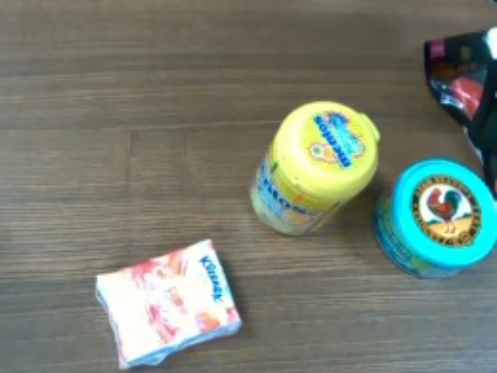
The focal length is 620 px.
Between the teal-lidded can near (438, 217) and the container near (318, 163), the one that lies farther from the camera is the teal-lidded can.
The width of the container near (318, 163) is 5.2 cm.
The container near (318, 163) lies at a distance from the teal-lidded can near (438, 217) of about 11.5 cm.
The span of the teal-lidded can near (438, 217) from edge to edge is 8.0 cm.
